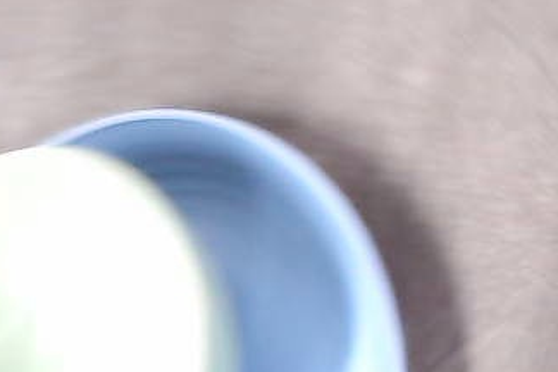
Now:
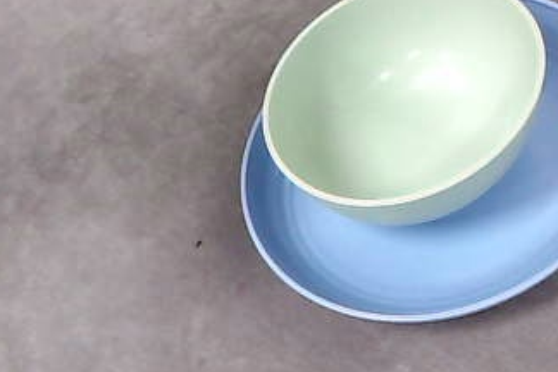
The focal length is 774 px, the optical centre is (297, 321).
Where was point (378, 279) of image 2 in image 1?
out of view
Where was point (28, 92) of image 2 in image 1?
out of view
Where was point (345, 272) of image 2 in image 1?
out of view
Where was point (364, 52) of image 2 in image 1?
out of view
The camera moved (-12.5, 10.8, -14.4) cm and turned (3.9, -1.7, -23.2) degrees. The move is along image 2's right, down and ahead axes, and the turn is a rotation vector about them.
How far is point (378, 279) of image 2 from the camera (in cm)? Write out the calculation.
In image 1: out of view, so can't triangulate
Depth by eye ~ 39.1 cm
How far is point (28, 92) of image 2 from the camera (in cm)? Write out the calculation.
In image 1: out of view, so can't triangulate
Depth by eye ~ 54.9 cm
